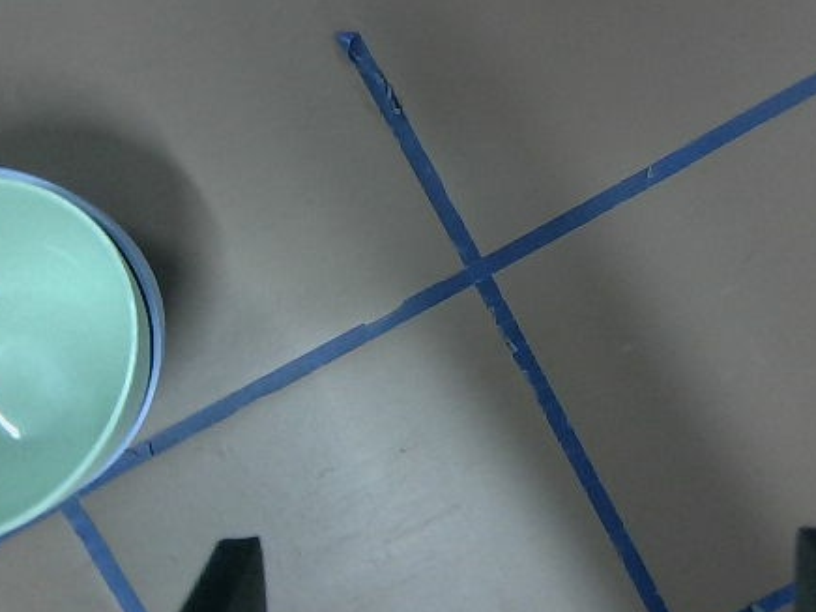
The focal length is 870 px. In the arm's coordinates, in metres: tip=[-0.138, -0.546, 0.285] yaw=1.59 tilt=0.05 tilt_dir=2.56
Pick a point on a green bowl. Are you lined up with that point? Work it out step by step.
Green bowl: pixel (4, 341)
Where the gripper would land: (468, 313)
Gap right in the picture: about -0.228 m
Gap up in the picture: about -0.006 m
Picture right, in the arm's axes = (cos(yaw), sin(yaw)) = (cos(1.59), sin(1.59)) = (-0.019, 1.000)
Picture up, in the arm's axes = (-sin(yaw), cos(yaw)) = (-1.000, -0.019)
Move = gap right * picture right + gap up * picture up = -0.228 * (-0.019, 1.000) + (-0.006) * (-1.000, -0.019) = (0.010, -0.228) m
Target = tip + move = (-0.138, -0.546) + (0.010, -0.228) = (-0.128, -0.774) m
Length of the move = sqrt(0.010^2 + (-0.228)^2) = 0.228 m
Lined up (within 0.02 m)? 0.228 >= 0.02, so no
